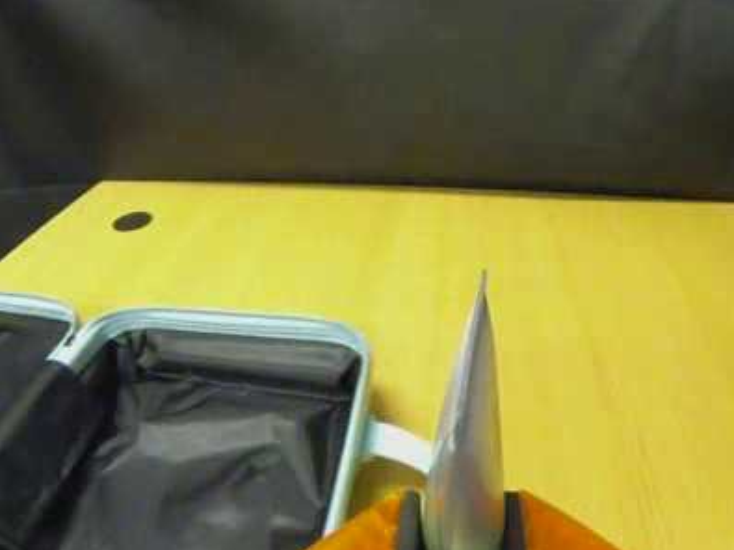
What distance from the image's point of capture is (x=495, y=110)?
69.7cm

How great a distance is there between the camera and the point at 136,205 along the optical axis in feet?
2.543

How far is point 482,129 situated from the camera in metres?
0.717

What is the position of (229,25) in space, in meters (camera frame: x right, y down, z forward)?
(-0.182, -0.346, 0.667)

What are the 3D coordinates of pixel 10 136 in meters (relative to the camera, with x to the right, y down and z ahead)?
(-0.589, -0.241, 0.816)

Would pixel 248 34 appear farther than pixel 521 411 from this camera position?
Yes

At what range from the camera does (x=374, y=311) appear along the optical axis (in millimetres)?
532

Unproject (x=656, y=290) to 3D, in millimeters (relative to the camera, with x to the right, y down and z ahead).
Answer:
(279, 19, 527)

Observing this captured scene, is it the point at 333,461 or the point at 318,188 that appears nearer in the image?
the point at 333,461

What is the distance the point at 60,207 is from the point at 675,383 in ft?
2.971

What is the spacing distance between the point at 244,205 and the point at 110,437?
43.3 cm

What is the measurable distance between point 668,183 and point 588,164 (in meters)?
0.123

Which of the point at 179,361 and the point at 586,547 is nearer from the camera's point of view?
the point at 586,547

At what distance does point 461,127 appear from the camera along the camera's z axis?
2.358 feet

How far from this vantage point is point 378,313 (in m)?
0.529

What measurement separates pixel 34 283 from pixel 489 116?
592 mm

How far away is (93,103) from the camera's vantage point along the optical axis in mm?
763

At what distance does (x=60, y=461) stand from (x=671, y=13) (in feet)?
2.570

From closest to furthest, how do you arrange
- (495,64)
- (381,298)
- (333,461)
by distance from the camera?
(333,461) → (381,298) → (495,64)

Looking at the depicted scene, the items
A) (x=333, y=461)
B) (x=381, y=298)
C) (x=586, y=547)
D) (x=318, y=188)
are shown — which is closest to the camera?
(x=586, y=547)

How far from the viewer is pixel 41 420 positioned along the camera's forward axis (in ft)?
1.123

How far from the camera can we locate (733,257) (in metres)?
0.575

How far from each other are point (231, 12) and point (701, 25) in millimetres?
578
